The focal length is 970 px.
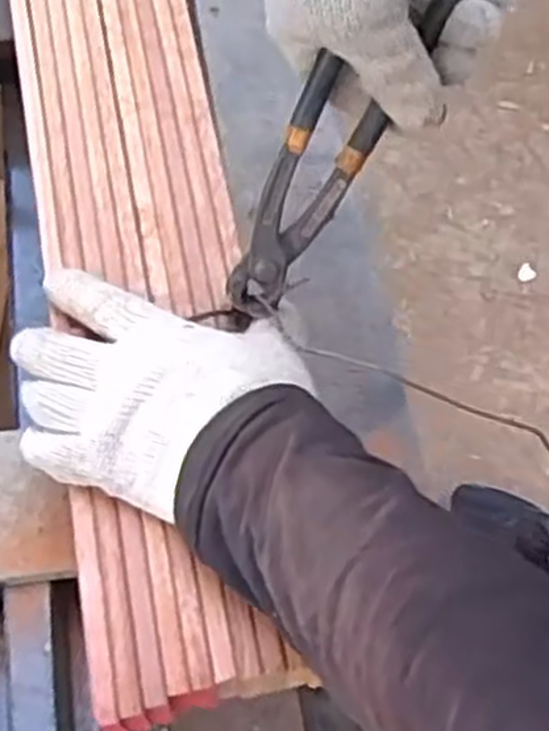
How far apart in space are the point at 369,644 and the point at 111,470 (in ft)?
0.596

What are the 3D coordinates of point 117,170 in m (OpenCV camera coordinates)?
(-0.097, -0.120, 0.582)

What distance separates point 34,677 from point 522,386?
3.368 ft

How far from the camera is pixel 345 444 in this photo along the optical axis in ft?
1.428

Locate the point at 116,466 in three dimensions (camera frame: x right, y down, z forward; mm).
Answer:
(-79, 50, 477)

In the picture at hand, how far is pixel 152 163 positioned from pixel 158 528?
0.752 ft

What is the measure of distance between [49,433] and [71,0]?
1.073ft

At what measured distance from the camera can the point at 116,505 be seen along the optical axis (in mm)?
490

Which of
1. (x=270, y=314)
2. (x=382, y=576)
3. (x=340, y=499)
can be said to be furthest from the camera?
(x=270, y=314)

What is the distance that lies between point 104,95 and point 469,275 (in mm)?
1006

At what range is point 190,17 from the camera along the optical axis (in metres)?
0.648

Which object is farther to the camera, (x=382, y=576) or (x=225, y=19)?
(x=225, y=19)

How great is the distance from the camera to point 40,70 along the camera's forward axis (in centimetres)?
61.0

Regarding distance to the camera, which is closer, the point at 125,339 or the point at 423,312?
the point at 125,339

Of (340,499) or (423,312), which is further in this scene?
(423,312)

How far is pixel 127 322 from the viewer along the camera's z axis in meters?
0.501

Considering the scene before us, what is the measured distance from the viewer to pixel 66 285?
0.518 meters

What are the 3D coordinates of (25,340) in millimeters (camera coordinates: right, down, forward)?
(-138, -14, 523)

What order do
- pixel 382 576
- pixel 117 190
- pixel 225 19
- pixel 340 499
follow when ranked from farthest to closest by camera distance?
pixel 225 19 > pixel 117 190 > pixel 340 499 > pixel 382 576

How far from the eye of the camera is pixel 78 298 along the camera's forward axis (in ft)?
1.686

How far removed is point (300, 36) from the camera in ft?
1.499

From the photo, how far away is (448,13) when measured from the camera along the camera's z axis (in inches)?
17.90

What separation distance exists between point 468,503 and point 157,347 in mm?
872
